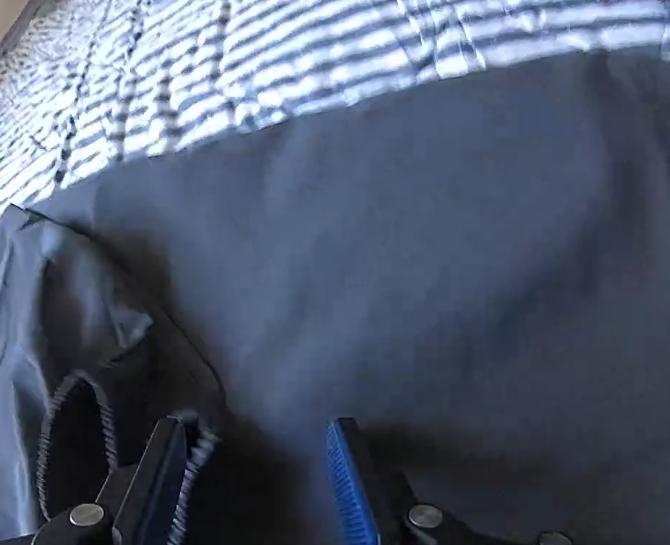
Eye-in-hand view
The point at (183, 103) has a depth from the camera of 240 millimetres.
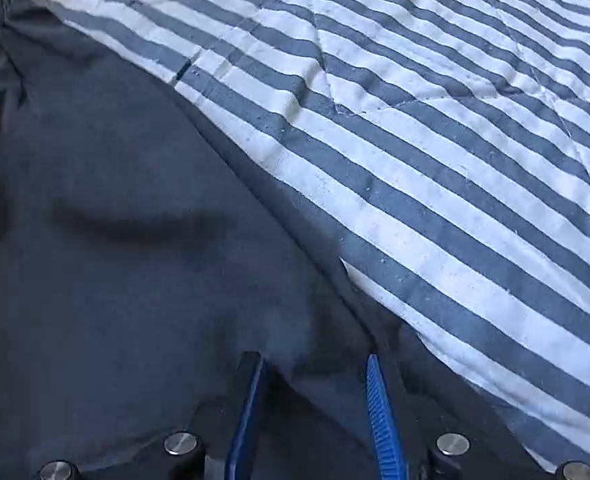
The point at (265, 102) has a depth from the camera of 157 millimetres.
